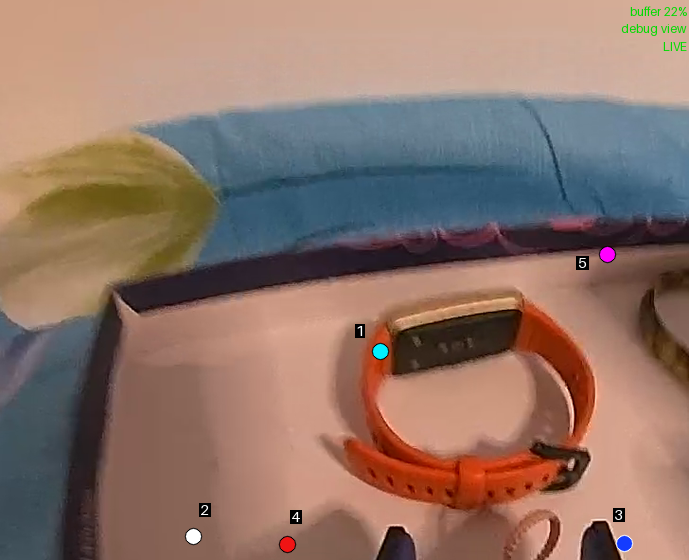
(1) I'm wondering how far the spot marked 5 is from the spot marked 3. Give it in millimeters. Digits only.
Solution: 108
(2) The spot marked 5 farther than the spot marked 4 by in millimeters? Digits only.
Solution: 59
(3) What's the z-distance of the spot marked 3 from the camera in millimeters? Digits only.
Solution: 127
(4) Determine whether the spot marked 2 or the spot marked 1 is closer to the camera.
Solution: spot marked 2
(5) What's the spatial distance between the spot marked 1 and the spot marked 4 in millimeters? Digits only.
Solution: 58
